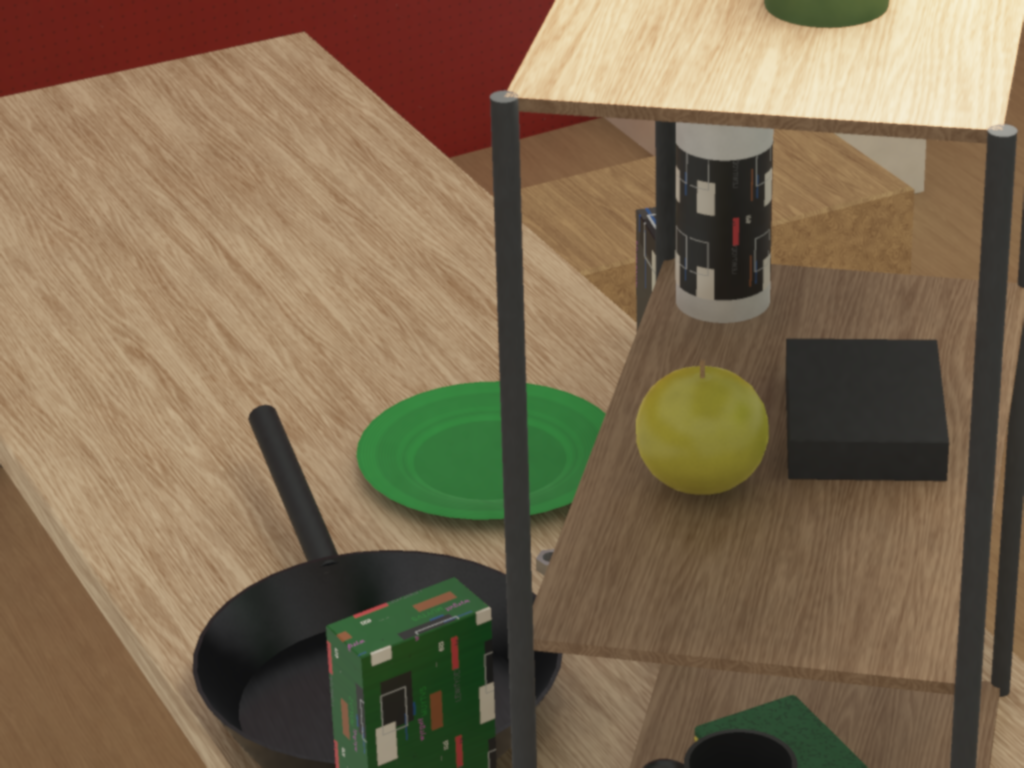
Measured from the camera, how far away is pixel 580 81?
1.332m

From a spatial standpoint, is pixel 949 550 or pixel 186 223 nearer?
pixel 949 550

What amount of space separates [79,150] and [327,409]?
0.540 meters

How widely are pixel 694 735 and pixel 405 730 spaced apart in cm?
24.7

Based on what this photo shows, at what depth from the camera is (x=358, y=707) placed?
169.3 centimetres

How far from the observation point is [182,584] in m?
2.060

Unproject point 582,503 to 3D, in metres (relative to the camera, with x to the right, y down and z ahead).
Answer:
(0.038, 0.064, 1.574)

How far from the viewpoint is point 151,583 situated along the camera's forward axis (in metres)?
2.062

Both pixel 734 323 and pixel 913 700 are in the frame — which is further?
pixel 913 700

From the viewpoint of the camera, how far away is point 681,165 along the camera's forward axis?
1.709m

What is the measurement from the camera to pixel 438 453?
2.196 m

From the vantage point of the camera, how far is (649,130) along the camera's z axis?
14.802ft

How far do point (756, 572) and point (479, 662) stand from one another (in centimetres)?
26.3

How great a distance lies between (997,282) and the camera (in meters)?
1.306

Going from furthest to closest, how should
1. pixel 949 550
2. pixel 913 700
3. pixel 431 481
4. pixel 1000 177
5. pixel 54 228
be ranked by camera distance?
pixel 54 228, pixel 431 481, pixel 913 700, pixel 949 550, pixel 1000 177

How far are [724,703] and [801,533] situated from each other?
39.0cm

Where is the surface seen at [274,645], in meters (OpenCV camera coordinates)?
(-0.159, 0.176, 1.977)
